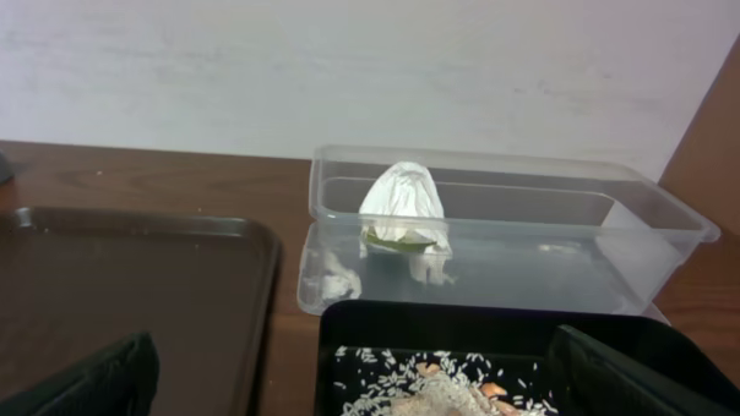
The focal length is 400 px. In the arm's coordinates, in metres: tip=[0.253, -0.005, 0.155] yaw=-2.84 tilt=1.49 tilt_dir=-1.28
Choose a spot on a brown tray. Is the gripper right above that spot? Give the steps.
Brown tray: at (76, 277)
Spot straight below the gripper: below the picture
Gap right in the picture ≈ -0.228 m
Gap up in the picture ≈ 0.210 m
Picture right, in the arm's axes = (cos(yaw), sin(yaw)) = (cos(-2.84), sin(-2.84)) = (-0.955, -0.297)
Picture up, in the arm's axes = (-sin(yaw), cos(yaw)) = (0.297, -0.955)
Move = gap right × picture right + gap up × picture up = -0.228 × (-0.955, -0.297) + 0.210 × (0.297, -0.955) = (0.280, -0.133) m
Target = tip + move = (0.253, -0.005) + (0.280, -0.133) = (0.533, -0.138) m
Length of the move = √(0.280² + (-0.133)²) = 0.310 m
Lined up (within 0.02 m)? 0.310 ≥ 0.02, so no
